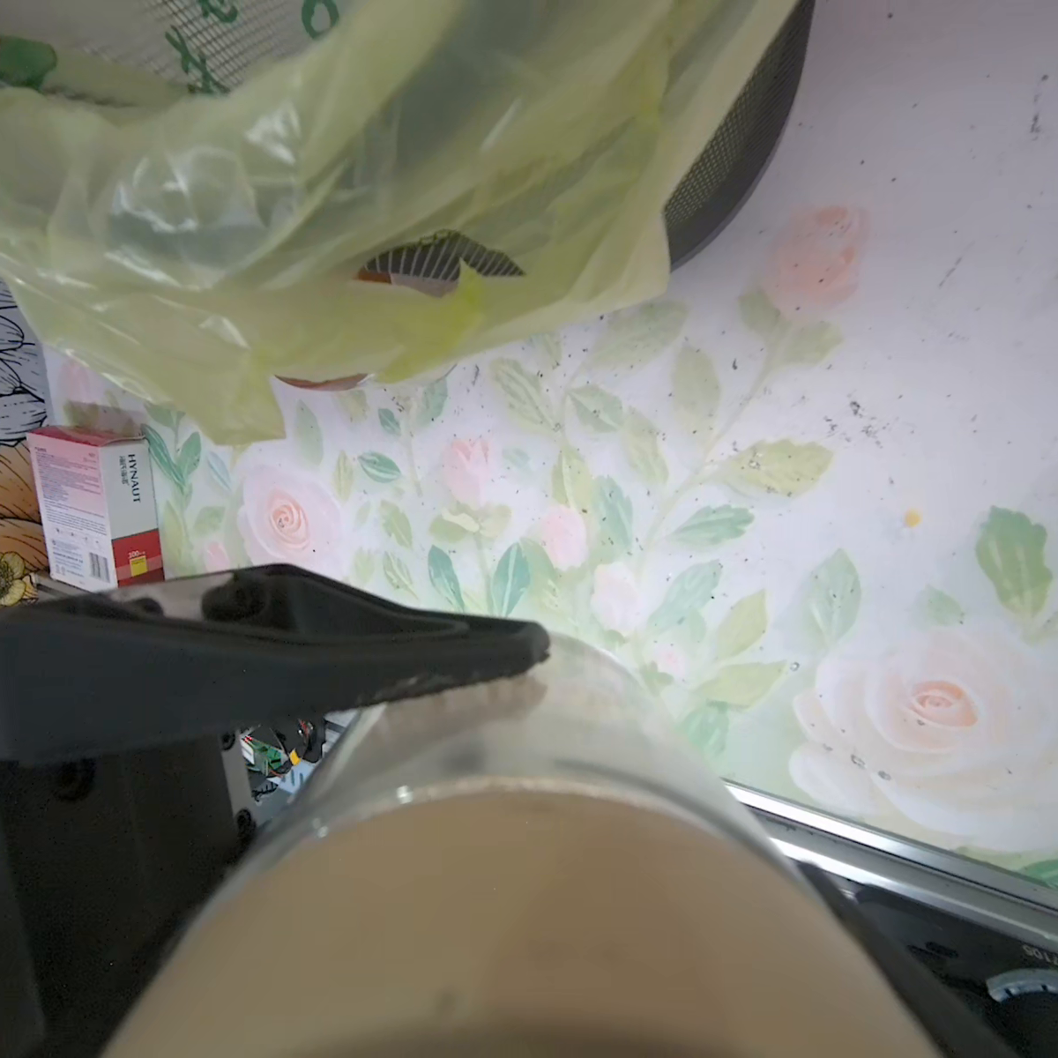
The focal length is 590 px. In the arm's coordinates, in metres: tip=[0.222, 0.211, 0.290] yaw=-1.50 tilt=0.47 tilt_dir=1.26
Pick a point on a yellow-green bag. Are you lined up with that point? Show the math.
Yellow-green bag: at (241, 200)
Where the gripper would land: (728, 510)
Gap right in the image ≈ -0.042 m
Gap up in the image ≈ 0.096 m
Image right, in the arm's axes = (cos(yaw), sin(yaw)) = (cos(-1.50), sin(-1.50)) = (0.071, -0.997)
Image up, in the arm's axes = (-sin(yaw), cos(yaw)) = (0.997, 0.071)
Move = gap right · image right + gap up · image up = -0.042 · (0.071, -0.997) + 0.096 · (0.997, 0.071) = (0.093, 0.049) m
Goal = tip + move = (0.222, 0.211) + (0.093, 0.049) = (0.315, 0.260) m
Distance to move = √(0.093² + 0.049²) = 0.105 m
Lined up (within 0.02 m)? 0.105 ≥ 0.02, so no
